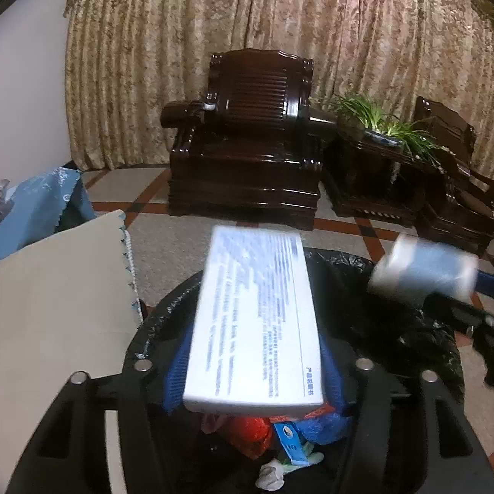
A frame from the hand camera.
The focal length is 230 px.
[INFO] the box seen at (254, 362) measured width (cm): 5.3
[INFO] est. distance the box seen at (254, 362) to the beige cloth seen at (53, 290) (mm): 333
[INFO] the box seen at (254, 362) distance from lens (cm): 8.5
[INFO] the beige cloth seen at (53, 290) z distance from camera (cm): 24.5
